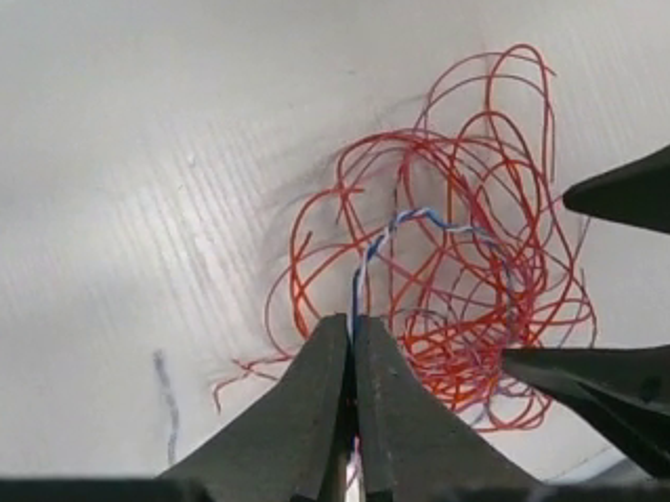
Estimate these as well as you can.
<question>How far from the camera would you say the spot at (265,255) is? Round it.</question>
<answer>It's about 0.37m away.</answer>
<question>Is it the case that the spot at (158,379) lies farther from the camera than the spot at (551,253)?</question>
<answer>nope</answer>
<question>distance camera the spot at (650,148)
Round it.</question>
<answer>That's 0.44m.</answer>
